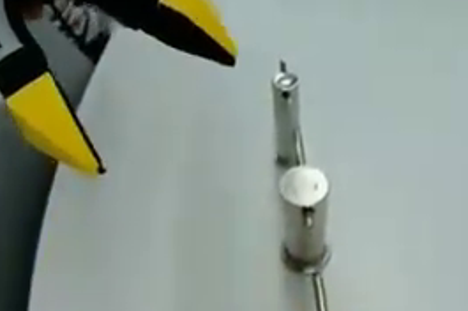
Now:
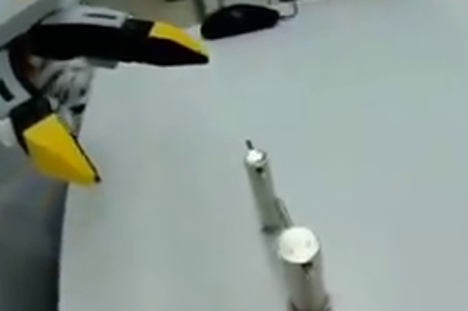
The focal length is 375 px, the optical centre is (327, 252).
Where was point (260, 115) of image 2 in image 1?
[306, 44]
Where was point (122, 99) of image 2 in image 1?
hidden
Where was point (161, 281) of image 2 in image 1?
[157, 192]
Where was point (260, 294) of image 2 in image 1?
[256, 229]
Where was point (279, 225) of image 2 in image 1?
[292, 159]
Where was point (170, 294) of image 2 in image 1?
[163, 207]
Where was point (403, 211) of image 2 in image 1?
[432, 179]
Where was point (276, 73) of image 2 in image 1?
[335, 6]
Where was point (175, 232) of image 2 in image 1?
[185, 144]
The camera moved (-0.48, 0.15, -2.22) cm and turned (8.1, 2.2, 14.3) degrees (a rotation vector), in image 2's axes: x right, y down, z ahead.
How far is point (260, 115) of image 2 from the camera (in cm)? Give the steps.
Same point in image 1: (306, 44)
Lens distortion: too large to triangulate
Depth by eye ≈ 32.7 cm
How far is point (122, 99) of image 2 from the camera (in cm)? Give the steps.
Same point in image 1: hidden, so can't triangulate
Depth by eye ≈ 36.9 cm
